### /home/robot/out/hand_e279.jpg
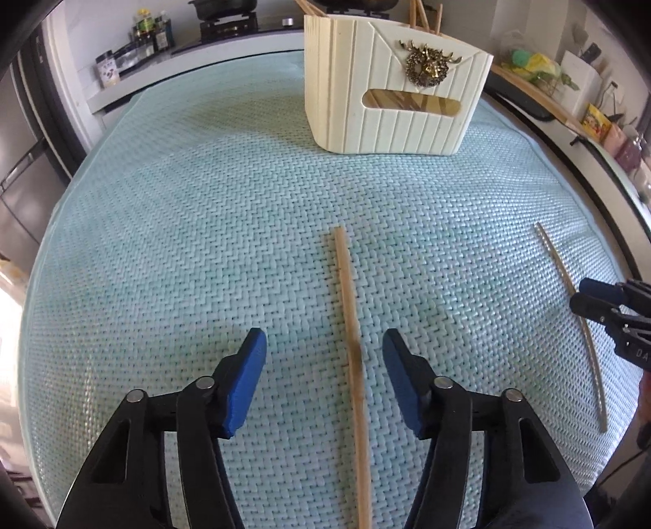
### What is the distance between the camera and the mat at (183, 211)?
6.8 inches.

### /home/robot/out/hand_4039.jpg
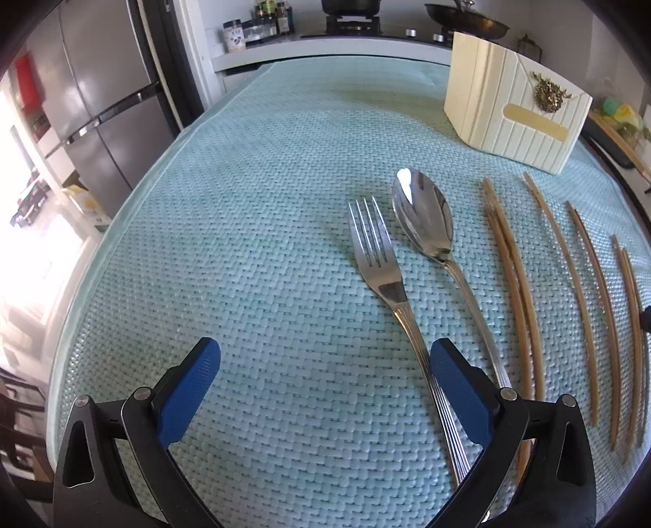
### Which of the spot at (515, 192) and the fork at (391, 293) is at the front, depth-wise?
The fork at (391, 293).

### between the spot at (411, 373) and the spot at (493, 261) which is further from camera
The spot at (493, 261).

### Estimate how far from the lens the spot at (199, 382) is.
3.2 inches.

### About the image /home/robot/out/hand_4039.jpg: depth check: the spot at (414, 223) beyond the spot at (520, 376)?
Yes.

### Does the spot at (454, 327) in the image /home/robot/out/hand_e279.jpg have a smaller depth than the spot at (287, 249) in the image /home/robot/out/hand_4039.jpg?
Yes.

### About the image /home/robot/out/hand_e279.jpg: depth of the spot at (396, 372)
3.6 inches.

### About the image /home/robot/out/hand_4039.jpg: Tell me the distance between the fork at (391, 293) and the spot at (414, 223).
2.0 inches.

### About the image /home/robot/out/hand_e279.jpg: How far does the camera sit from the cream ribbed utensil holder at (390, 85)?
5.9 inches.

